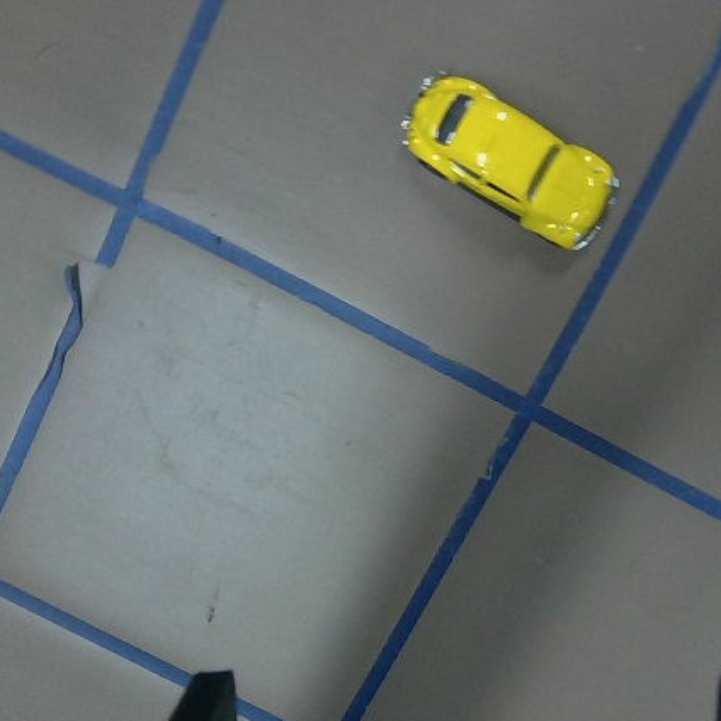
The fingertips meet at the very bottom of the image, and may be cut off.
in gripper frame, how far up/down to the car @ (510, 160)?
0.153 m up
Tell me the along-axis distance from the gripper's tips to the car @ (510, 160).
roughly 0.234 m
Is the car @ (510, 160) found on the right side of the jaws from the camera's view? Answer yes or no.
yes
